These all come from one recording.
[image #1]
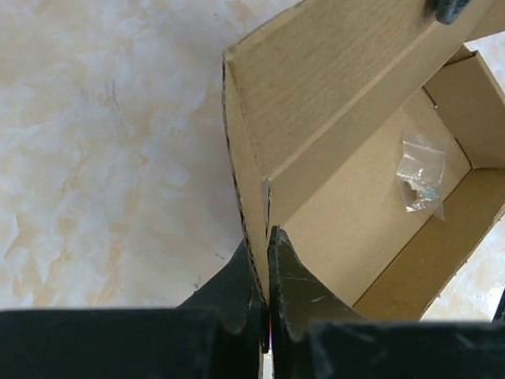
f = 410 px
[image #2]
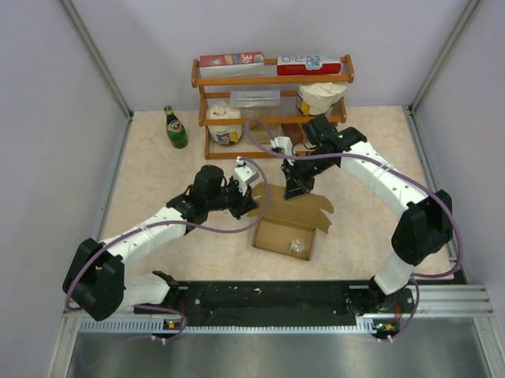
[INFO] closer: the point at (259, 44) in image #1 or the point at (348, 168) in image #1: The point at (259, 44) in image #1.
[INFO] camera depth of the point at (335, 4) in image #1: 8 centimeters.
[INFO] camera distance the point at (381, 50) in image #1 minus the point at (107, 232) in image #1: -14 centimeters.
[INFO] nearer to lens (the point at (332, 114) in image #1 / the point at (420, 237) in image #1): The point at (332, 114) in image #1.
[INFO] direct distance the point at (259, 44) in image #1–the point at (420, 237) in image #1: 24 centimeters.
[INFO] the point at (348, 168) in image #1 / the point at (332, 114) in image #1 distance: 15 centimeters.
